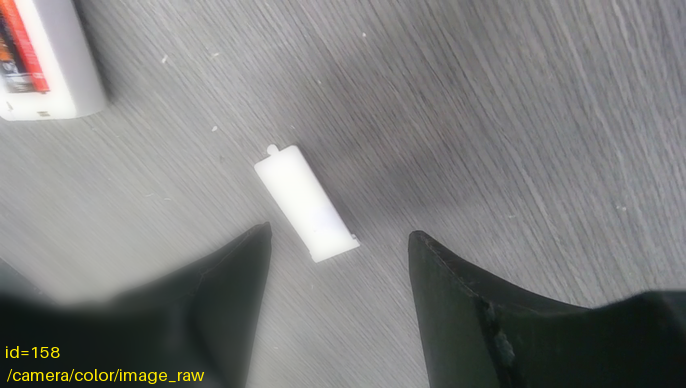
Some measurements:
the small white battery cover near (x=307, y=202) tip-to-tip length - 65 mm.
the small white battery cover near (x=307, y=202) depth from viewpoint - 172 mm.
